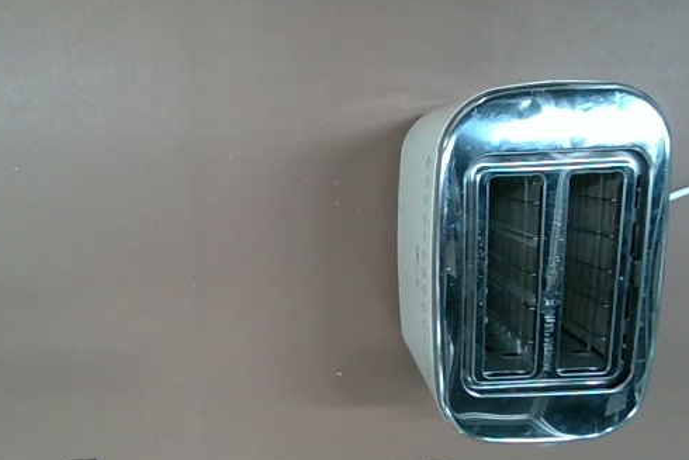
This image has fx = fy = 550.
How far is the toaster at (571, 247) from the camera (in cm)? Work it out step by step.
Physical size ≈ 24.7 cm
Opposite edges: (571, 80), (571, 439)
Size in pixels = 439 − 80 = 359 px
Distance from the camera = focal length × physical size / size in pixels = 550 × 24.7 / 359 = 37.8 cm
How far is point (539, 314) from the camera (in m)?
0.376
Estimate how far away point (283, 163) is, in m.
0.525
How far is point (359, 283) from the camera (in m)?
0.548
